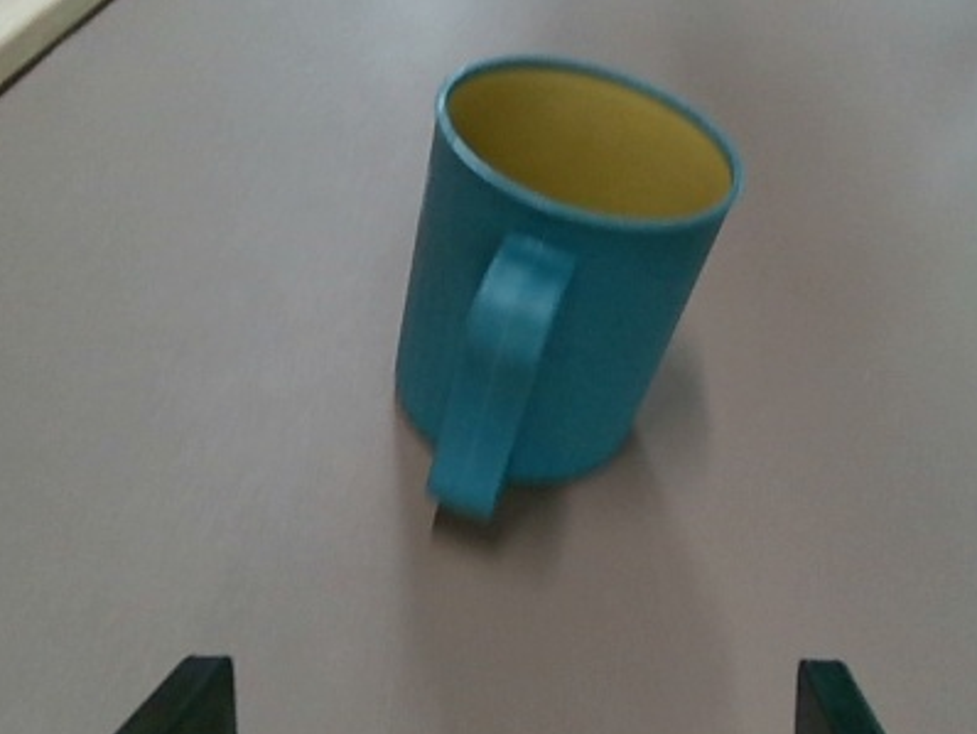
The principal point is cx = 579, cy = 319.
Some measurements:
With x right, y up, z backward as the camera axes, give the position of the cup relative to the gripper's fingertips in cm.
Answer:
(1.7, 7.7, -5.7)
Tell me the x, y and z of the handle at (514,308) as seen from the camera, in cm, with x right, y up, z backward.
Answer:
(-1.5, 0.3, -21.2)
